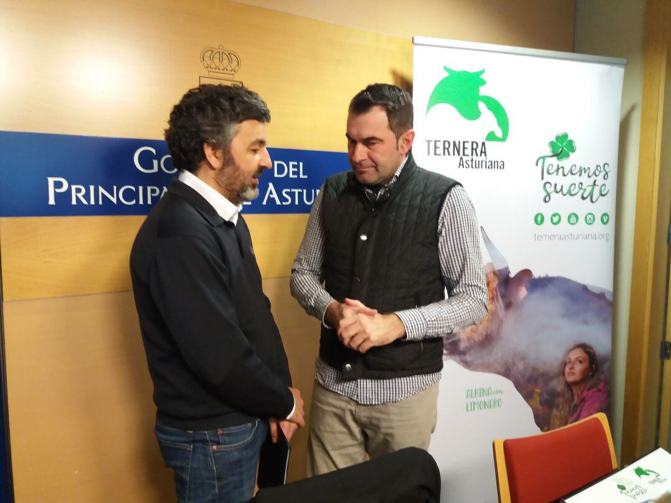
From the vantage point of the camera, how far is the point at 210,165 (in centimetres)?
152

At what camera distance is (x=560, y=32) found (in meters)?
3.22

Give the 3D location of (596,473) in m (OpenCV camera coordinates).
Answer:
(0.76, 0.64, 1.50)

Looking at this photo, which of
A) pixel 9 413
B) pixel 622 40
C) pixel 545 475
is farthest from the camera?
pixel 622 40

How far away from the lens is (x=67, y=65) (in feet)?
5.83

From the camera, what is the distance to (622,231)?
3.03 meters

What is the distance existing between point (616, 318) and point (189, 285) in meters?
2.70

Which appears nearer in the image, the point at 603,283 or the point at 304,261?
the point at 304,261

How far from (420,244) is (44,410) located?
144 cm

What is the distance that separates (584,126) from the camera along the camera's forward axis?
105 inches

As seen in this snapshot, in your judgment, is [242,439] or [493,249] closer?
[242,439]

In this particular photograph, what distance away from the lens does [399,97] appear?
1675 mm

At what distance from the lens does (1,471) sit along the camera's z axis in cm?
175

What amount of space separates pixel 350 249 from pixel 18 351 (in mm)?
1192

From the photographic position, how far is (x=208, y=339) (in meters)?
1.35

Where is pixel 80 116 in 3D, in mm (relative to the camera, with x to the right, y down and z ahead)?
(-896, -475, 1813)

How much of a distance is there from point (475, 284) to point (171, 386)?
3.19ft

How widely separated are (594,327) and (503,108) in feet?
4.24

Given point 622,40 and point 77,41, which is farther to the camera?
point 622,40

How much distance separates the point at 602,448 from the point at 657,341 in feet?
5.72

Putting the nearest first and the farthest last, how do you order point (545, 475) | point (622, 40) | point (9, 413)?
point (545, 475) < point (9, 413) < point (622, 40)

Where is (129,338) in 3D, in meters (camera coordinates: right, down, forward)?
(-0.80, 0.34, 2.00)

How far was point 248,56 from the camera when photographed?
7.13ft
